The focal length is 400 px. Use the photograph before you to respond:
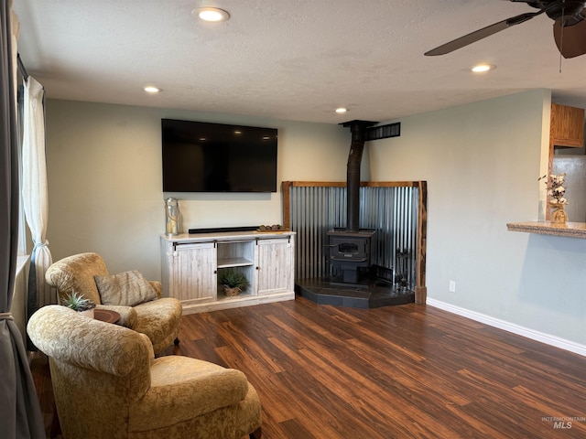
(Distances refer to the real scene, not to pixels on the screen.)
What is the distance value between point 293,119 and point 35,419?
4.54 m

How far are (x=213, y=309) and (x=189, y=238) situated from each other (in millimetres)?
904

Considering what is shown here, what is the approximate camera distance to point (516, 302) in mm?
4070

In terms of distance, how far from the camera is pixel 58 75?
133 inches

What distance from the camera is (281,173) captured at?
567 cm

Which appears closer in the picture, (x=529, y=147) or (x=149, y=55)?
(x=149, y=55)

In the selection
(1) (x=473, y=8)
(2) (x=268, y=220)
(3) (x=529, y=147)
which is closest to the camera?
(1) (x=473, y=8)

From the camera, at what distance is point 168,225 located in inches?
189

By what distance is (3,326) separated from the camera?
1688 mm

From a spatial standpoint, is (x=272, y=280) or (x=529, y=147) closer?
(x=529, y=147)

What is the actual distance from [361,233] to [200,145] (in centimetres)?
238

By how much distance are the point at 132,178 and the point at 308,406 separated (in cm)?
335

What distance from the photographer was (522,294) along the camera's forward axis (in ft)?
13.2

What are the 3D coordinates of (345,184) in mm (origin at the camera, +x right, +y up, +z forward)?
(797, 533, 6090)

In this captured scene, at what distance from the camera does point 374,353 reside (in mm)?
3529

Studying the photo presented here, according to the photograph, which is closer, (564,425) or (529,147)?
(564,425)

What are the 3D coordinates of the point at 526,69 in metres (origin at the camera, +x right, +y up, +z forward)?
(1.83, 1.18, 3.15)

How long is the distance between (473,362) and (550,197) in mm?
1819

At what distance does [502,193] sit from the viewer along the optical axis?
4199 millimetres

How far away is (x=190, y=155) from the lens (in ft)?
16.2

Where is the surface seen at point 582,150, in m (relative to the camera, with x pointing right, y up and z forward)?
(3.68, 0.88, 5.12)

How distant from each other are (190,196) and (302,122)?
75.6 inches

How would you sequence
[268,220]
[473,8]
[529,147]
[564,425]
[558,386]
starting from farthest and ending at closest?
[268,220] → [529,147] → [558,386] → [564,425] → [473,8]
